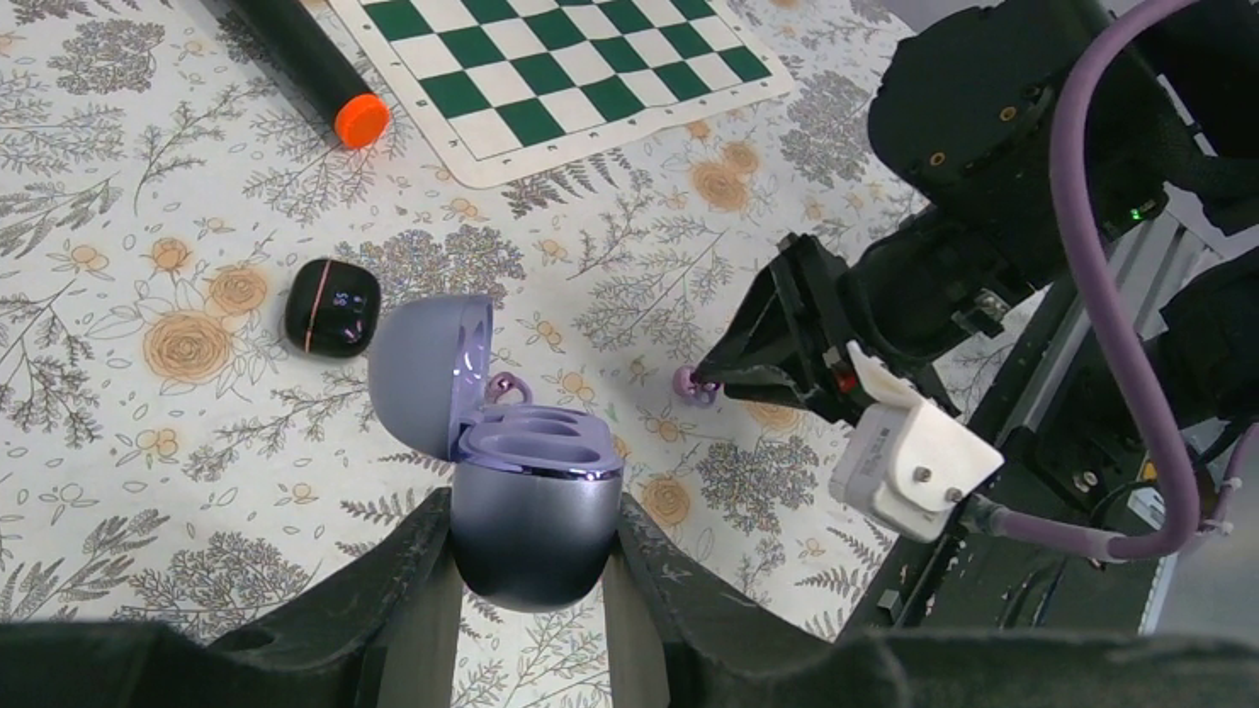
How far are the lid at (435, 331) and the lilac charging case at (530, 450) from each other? Somewhere around 23 mm.
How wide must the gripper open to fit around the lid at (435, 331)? It measures about 18 mm.
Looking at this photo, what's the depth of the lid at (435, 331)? Around 110 mm.
